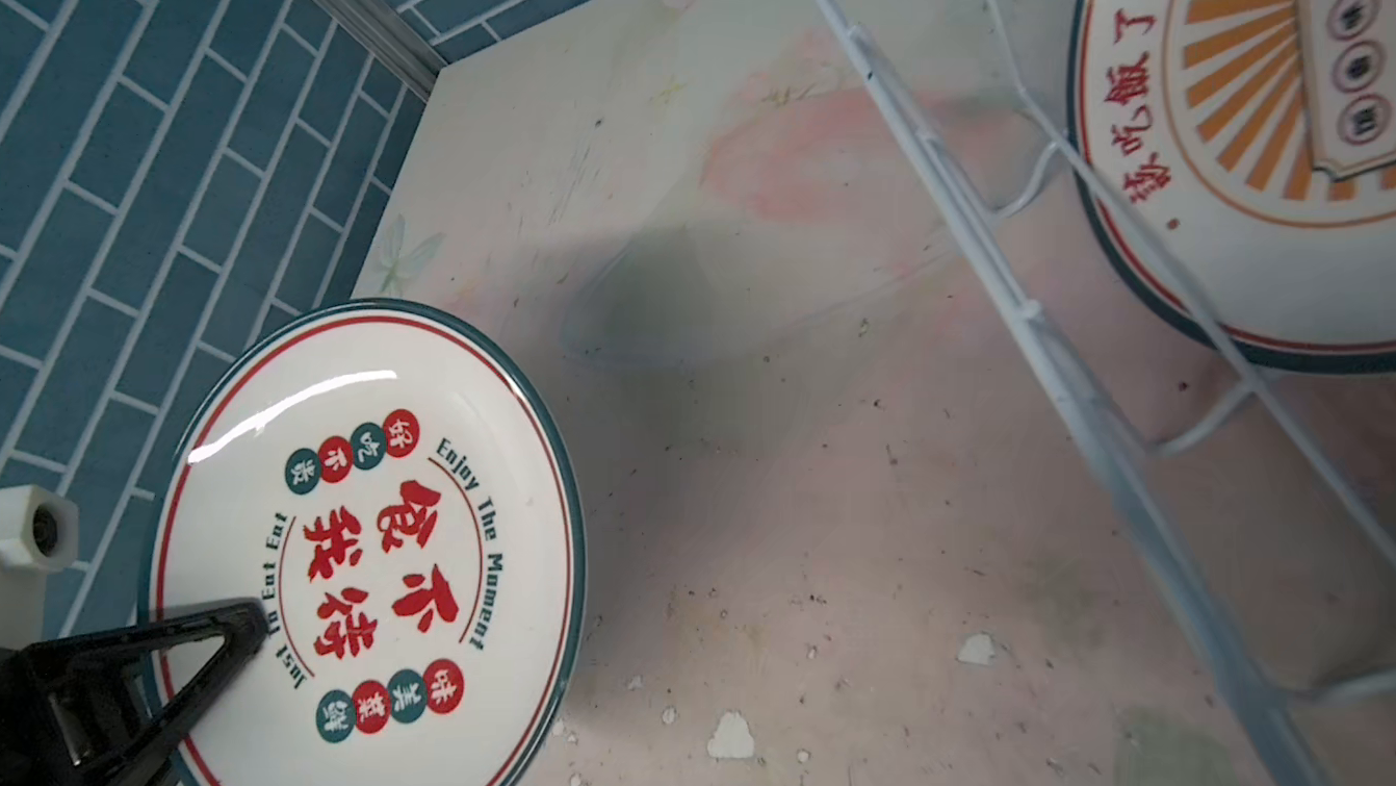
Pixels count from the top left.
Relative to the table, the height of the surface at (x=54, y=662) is 0.188 m.
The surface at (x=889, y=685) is 0.000 m above the table.
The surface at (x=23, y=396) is 0.173 m above the table.
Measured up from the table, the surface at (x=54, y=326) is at 0.174 m.
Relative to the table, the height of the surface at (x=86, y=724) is 0.175 m.
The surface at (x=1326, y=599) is 0.000 m above the table.
